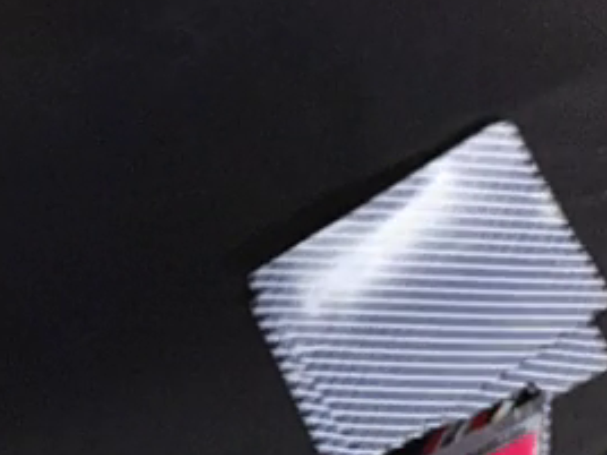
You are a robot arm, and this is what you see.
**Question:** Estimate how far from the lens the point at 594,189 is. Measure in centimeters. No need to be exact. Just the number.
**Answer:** 22

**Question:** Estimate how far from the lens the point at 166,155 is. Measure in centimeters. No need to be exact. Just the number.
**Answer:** 23

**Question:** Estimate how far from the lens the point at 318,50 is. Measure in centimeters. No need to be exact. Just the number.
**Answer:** 23

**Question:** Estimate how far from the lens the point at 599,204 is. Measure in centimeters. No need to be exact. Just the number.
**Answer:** 21

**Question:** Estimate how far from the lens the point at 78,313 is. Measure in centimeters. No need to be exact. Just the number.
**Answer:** 22

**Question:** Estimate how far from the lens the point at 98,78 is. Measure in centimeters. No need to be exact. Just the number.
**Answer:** 23

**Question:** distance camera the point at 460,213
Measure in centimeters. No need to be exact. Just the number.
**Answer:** 21

